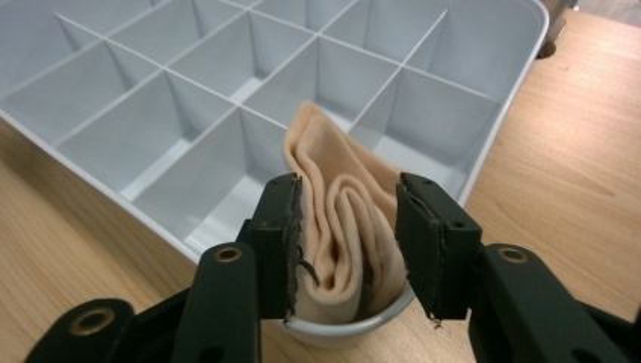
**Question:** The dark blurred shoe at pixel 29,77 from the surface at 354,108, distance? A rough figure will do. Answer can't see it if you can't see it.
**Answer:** can't see it

